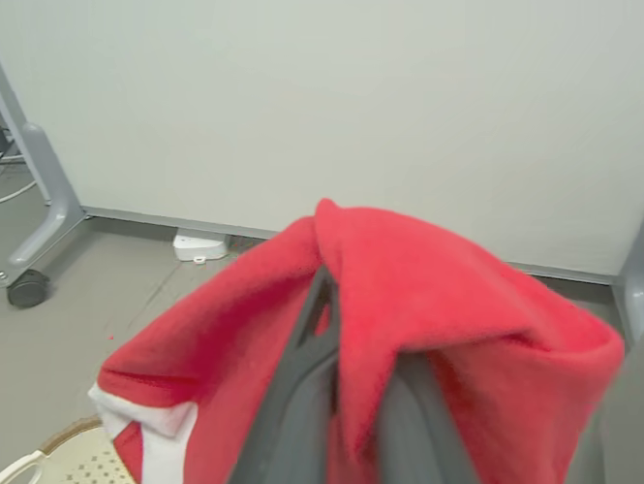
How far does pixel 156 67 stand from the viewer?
0.651 metres

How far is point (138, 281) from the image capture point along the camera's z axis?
0.837 m

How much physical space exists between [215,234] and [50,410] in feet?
1.200

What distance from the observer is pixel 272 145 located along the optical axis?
2.225 ft

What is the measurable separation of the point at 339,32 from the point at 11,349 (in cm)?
67.1

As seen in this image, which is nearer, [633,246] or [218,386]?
[218,386]

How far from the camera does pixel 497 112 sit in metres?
0.552

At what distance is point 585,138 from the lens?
540 millimetres

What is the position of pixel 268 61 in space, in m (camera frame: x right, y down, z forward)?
(-0.066, -0.224, 0.598)

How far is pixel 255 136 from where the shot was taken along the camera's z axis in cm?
67.6

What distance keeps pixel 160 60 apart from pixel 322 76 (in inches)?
8.84

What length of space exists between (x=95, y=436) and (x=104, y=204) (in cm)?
50.1

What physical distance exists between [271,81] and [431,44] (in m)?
0.208

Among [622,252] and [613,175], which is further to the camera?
[622,252]

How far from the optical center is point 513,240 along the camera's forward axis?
66.3cm

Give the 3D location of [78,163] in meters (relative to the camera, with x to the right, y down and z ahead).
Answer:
(-0.406, -0.131, 0.817)

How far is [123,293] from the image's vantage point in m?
0.821

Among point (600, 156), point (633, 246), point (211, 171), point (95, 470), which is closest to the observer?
point (95, 470)

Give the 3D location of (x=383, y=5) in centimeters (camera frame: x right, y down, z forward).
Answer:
(6.7, -25.8, 51.5)

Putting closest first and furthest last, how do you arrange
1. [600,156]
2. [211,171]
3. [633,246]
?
[600,156] < [633,246] < [211,171]

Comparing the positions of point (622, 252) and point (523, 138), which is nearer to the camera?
point (523, 138)

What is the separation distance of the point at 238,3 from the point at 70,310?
21.89 inches

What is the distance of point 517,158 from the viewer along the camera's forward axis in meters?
0.581
